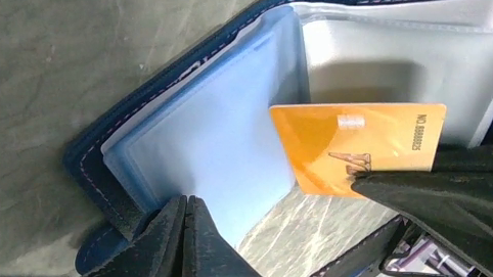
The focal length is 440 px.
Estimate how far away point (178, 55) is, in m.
0.122
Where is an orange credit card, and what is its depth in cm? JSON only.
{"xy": [345, 140], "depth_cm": 16.5}
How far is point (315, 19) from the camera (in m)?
0.145
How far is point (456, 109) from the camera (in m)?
0.161
